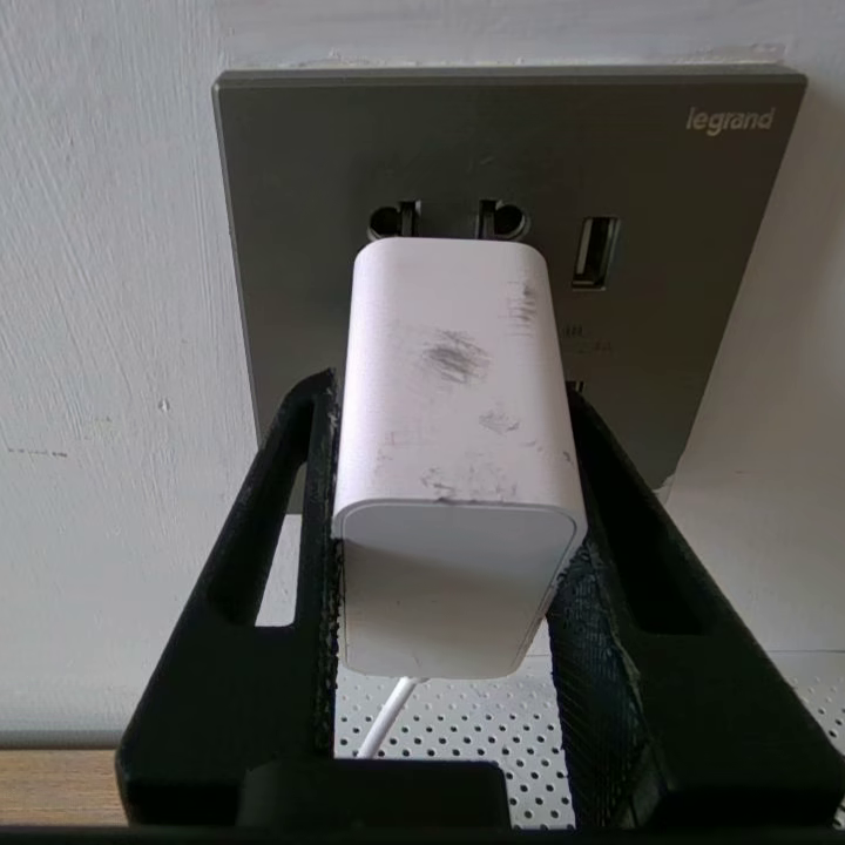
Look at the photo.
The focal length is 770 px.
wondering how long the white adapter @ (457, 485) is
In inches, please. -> ~2.7 in
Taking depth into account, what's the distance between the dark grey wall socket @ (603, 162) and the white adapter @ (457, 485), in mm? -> ~67 mm
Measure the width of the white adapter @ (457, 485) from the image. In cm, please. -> ~2.9 cm
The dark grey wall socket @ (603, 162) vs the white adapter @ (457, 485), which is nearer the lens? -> the white adapter
